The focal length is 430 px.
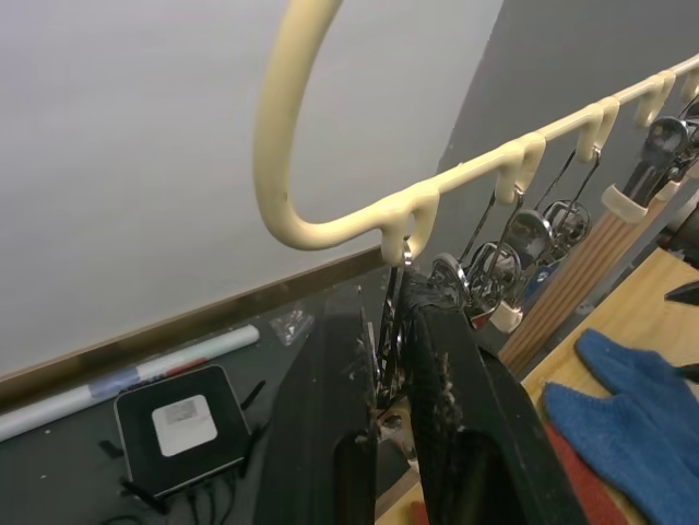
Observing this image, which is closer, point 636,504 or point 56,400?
point 636,504

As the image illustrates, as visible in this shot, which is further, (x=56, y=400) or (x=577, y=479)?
(x=56, y=400)

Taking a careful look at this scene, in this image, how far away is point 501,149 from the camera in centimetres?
11.0

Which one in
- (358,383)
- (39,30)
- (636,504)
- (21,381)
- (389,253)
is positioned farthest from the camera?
(21,381)

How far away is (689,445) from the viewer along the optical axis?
333 millimetres

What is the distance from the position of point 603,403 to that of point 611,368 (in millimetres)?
48

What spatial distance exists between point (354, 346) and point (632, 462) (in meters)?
0.35

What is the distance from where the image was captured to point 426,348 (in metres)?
0.07

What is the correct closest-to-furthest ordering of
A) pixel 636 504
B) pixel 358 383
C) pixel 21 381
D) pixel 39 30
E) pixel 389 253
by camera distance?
pixel 358 383 → pixel 389 253 → pixel 636 504 → pixel 39 30 → pixel 21 381

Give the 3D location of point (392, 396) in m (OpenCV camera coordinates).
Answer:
(0.010, 0.031, 0.093)

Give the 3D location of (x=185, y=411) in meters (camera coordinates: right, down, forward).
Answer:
(-0.342, 0.332, 0.902)

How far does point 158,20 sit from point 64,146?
218 mm

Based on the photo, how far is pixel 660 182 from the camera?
16.1cm

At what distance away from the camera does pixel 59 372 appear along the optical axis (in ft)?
2.91

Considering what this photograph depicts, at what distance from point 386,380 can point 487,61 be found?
1.03 m

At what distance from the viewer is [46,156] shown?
59.7 cm

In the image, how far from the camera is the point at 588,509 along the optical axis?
0.922 ft

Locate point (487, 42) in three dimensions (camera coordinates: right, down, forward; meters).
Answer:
(0.311, -0.469, 0.950)

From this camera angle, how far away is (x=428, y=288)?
0.287ft

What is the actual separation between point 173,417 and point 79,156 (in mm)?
548

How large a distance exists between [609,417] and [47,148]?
72.5cm

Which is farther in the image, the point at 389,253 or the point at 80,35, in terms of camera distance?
the point at 80,35

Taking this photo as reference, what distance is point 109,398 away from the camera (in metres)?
0.92
